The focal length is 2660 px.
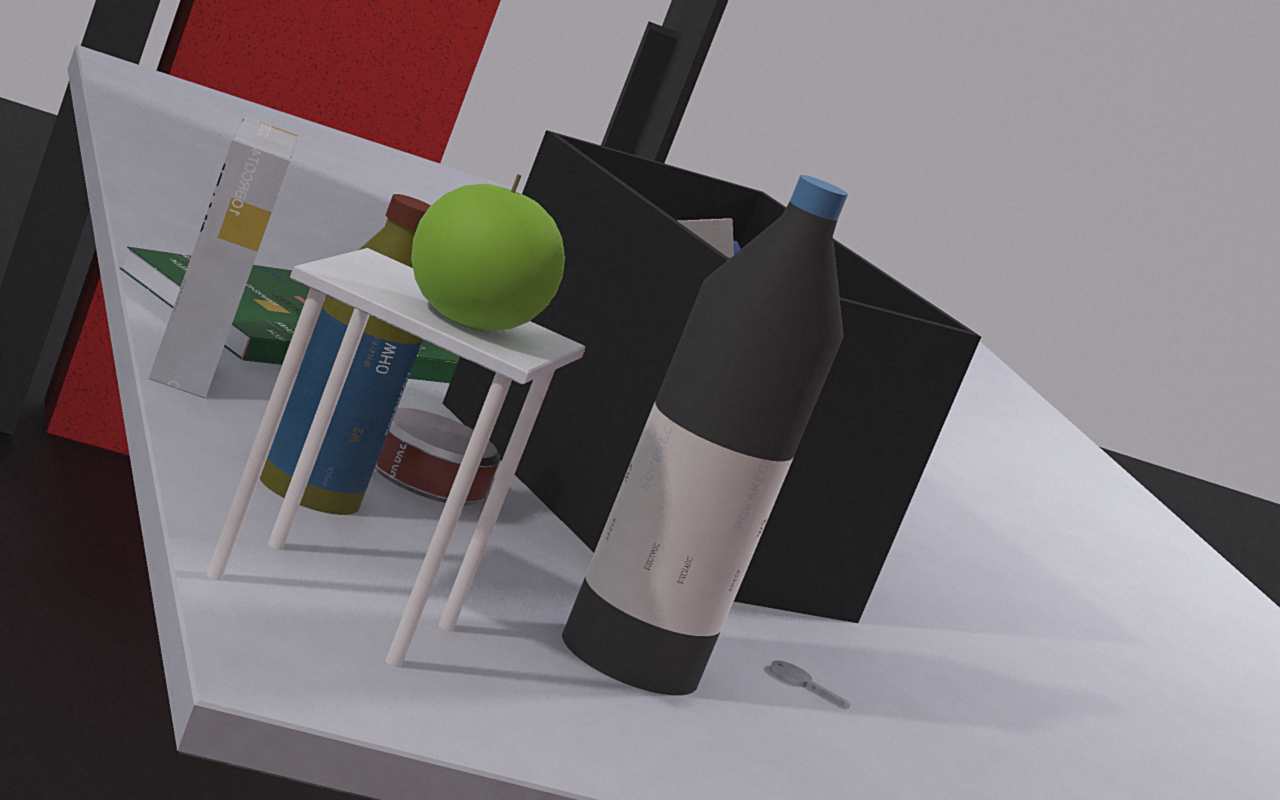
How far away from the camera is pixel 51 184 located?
4015 mm

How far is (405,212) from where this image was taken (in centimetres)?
161.5

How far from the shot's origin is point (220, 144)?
2538 mm

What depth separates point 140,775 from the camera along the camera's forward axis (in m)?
3.11

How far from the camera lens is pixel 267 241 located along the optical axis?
224.7cm

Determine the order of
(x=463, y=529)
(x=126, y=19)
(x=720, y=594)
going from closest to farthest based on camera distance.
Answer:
1. (x=720, y=594)
2. (x=463, y=529)
3. (x=126, y=19)

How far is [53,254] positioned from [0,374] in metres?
0.20

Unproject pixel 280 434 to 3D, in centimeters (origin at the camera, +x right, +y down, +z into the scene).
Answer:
(-22.3, 2.1, 164.7)

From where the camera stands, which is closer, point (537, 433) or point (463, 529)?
point (463, 529)

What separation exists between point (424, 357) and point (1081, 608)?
562 millimetres

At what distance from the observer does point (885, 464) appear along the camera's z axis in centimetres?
180.4

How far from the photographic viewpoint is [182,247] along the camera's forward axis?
2123mm

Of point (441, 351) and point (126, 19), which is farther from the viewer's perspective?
point (126, 19)

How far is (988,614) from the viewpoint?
199.8 centimetres

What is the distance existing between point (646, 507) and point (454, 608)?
0.13 m

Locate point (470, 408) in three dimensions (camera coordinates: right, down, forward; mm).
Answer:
(-124, 6, 1944)

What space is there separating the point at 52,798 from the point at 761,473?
5.457ft
